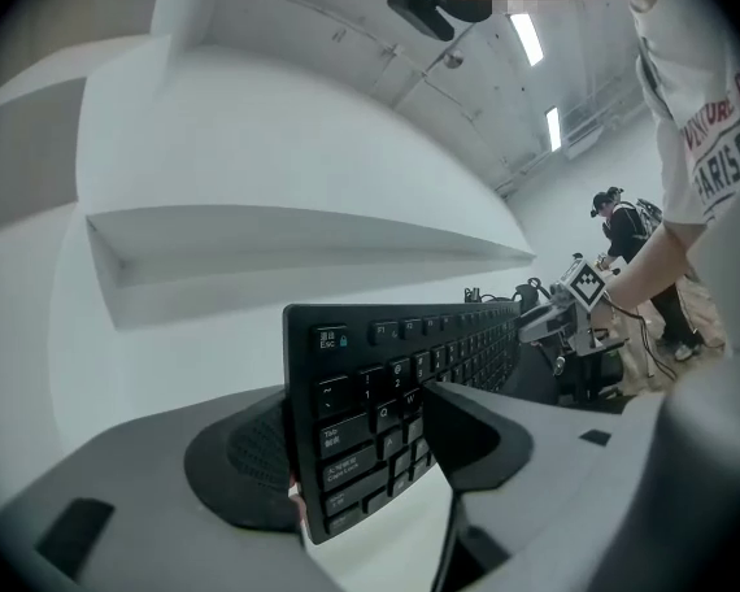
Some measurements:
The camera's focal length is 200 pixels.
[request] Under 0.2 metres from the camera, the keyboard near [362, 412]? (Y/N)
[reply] Y.
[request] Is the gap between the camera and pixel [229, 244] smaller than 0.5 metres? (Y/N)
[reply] Y.
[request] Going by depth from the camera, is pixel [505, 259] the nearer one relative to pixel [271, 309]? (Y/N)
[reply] N.
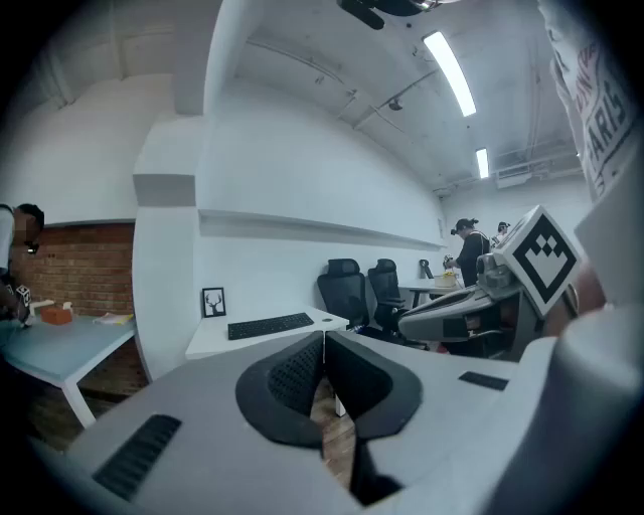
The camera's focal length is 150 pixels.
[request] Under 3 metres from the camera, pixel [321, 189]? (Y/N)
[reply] Y.
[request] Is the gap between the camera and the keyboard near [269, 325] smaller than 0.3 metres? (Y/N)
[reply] N.
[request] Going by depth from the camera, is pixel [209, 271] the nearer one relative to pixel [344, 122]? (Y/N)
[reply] Y.
